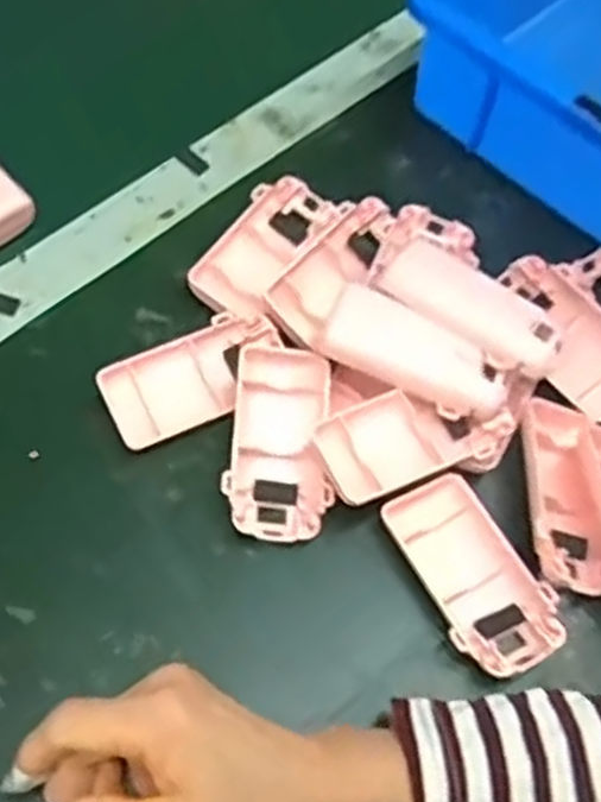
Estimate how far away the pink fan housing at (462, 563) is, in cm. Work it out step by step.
Edge pixels: (408, 492), (538, 664)
Actual size ≈ 10.2 cm
Size in the image = √((538 − 408)² + (664 − 492)²) = 216 px
Focal length ≈ 890 px
Distance = focal length × actual size ÷ size in the image = 890 × 10.2 ÷ 216 = 42.0 cm
